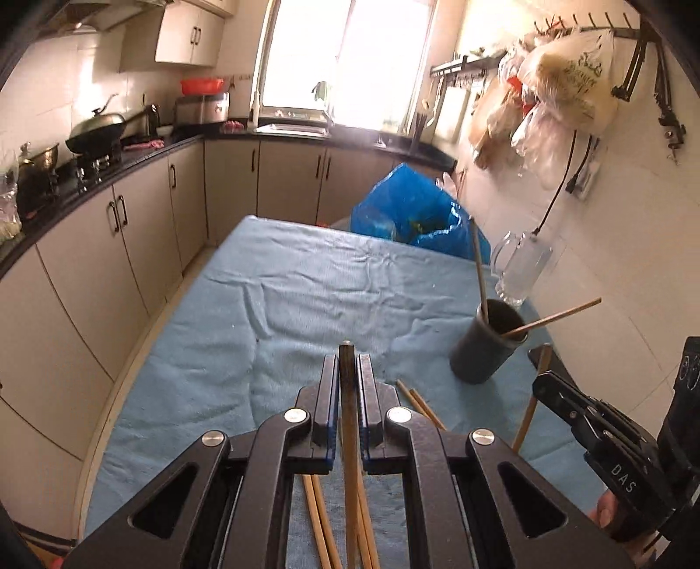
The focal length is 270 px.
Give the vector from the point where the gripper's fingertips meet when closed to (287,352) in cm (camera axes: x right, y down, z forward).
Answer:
(-7.7, 4.2, 20.3)

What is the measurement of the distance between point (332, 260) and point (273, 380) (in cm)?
27.6

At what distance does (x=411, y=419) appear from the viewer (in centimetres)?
7.7

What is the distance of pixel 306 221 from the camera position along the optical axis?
1.570 metres

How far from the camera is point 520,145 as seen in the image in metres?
0.564

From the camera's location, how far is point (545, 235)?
631 mm

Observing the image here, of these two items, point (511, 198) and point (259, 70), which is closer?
point (511, 198)

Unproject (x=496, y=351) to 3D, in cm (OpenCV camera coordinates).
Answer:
(18.8, 7.4, 29.7)

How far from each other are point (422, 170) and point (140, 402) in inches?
60.42

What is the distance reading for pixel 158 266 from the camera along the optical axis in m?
1.092

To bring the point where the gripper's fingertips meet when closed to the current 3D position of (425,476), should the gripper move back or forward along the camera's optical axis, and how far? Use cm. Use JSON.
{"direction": "back", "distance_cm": 7.7}

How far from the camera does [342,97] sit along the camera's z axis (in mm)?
1597

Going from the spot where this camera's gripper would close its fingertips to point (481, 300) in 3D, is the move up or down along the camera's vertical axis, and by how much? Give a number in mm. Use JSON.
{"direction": "up", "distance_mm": 25}

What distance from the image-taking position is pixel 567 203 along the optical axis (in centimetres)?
53.1

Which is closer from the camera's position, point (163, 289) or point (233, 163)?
point (163, 289)

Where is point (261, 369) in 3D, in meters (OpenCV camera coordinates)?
(-0.104, 0.093, 0.305)

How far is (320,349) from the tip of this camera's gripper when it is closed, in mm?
224

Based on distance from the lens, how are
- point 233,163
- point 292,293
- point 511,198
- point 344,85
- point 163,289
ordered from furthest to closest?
point 344,85, point 233,163, point 163,289, point 511,198, point 292,293

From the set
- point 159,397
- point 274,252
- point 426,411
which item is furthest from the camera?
point 274,252

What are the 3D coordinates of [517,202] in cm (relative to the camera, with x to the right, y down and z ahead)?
(60.0, -31.9, 77.2)

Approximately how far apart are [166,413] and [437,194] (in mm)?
888

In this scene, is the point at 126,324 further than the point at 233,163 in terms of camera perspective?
No

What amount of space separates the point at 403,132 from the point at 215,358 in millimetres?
1972

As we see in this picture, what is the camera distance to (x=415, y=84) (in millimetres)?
1458

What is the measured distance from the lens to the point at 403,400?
311 millimetres

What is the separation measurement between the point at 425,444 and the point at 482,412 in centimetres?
31.6

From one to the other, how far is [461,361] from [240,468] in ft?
1.122
